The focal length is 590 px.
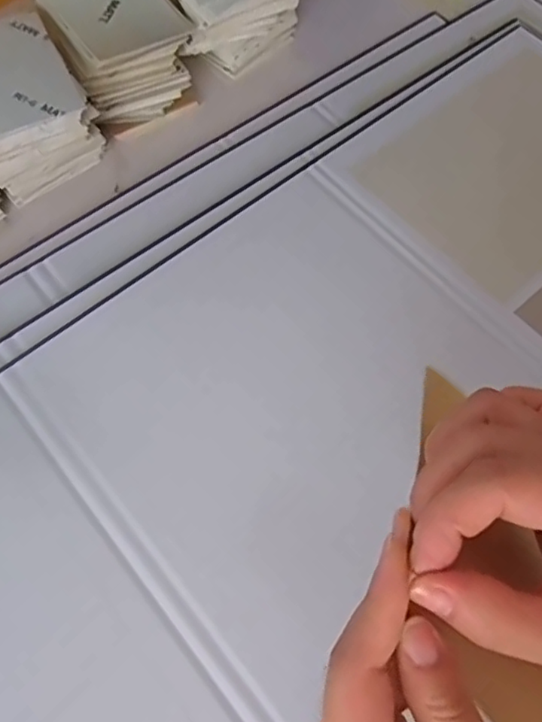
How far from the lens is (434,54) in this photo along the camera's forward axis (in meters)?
0.555

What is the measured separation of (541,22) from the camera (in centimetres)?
56.6

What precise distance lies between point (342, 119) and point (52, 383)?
0.335m

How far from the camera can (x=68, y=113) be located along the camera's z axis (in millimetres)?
419

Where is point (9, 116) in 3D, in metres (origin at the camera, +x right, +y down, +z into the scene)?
(-0.188, -0.176, 0.412)

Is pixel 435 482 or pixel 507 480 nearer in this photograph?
pixel 507 480

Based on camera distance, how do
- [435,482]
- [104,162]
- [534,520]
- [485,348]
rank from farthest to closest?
[104,162], [485,348], [435,482], [534,520]

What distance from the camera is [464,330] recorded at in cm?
42.2

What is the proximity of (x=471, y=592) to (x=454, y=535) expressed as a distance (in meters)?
0.019

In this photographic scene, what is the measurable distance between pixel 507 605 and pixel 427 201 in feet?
1.527

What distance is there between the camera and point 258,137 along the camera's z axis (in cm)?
49.6

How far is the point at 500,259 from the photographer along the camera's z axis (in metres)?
0.577

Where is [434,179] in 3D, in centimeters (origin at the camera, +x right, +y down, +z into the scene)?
(15.8, -17.6, 57.6)

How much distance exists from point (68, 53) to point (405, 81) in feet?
0.967

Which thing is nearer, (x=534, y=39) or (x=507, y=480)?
(x=507, y=480)

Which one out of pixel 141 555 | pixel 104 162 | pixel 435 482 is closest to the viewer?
pixel 435 482

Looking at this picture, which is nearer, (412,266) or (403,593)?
(403,593)

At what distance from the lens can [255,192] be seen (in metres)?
0.465

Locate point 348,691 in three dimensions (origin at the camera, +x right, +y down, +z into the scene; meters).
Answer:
(0.024, 0.104, 0.187)

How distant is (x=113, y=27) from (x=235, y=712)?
485mm

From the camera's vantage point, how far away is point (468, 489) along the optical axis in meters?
0.194

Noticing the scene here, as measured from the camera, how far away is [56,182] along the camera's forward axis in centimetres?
47.7

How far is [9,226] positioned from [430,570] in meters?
0.409
